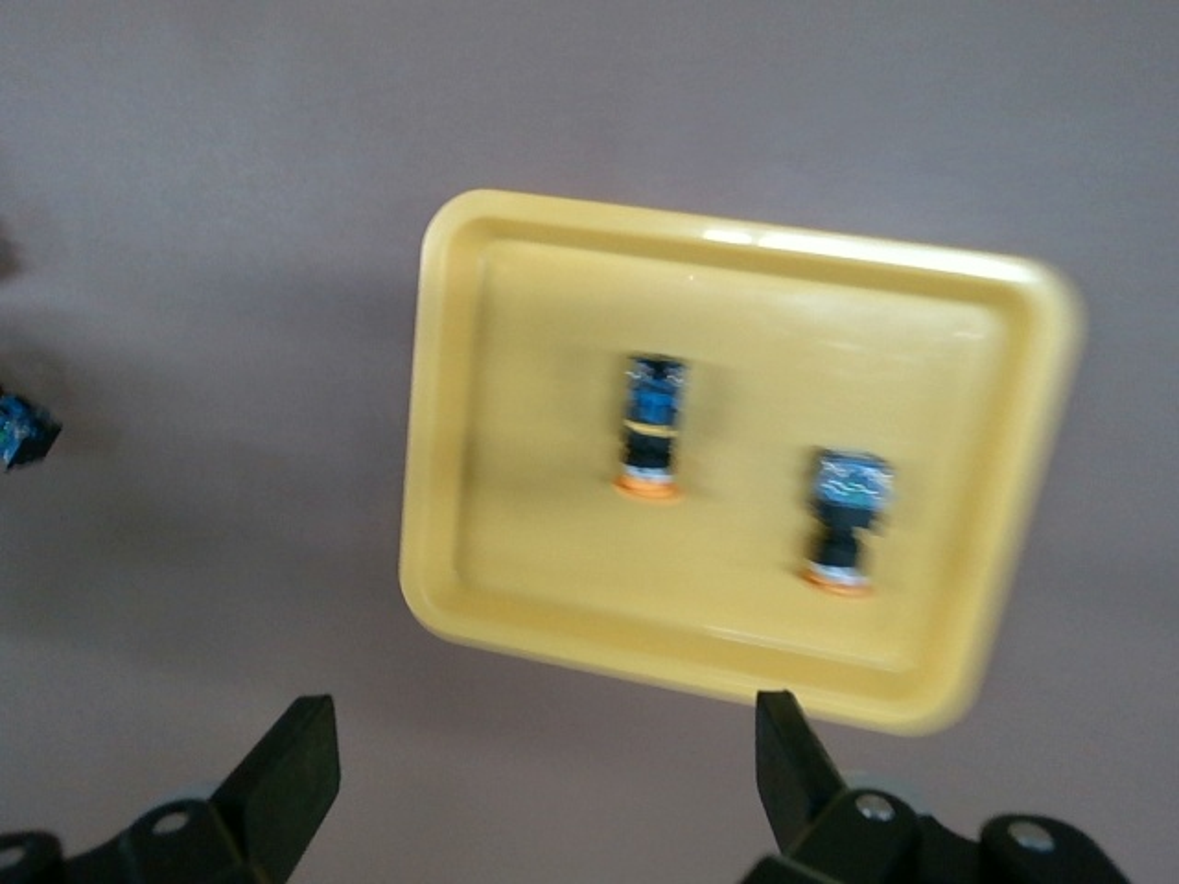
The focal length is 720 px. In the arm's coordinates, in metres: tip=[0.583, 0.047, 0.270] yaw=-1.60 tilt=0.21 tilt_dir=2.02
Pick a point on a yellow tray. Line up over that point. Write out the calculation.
Yellow tray: pixel (923, 358)
Going straight down, the gripper lands at: (649, 466)
Gap right in the picture ≈ 0.144 m
Gap up in the picture ≈ 0.055 m
Picture right, in the arm's axes = (cos(yaw), sin(yaw)) = (cos(-1.60), sin(-1.60)) = (-0.029, -1.000)
Picture up, in the arm's axes = (-sin(yaw), cos(yaw)) = (1.000, -0.029)
Move = gap right · picture right + gap up · picture up = 0.144 · (-0.029, -1.000) + 0.055 · (1.000, -0.029) = (0.051, -0.146) m
New position = tip + move = (0.583, 0.047) + (0.051, -0.146) = (0.634, -0.099) m
Distance to move = √(0.051² + (-0.146)²) = 0.155 m
Lined up to begin with (within 0.02 m)? 0.155 ≥ 0.02, so no
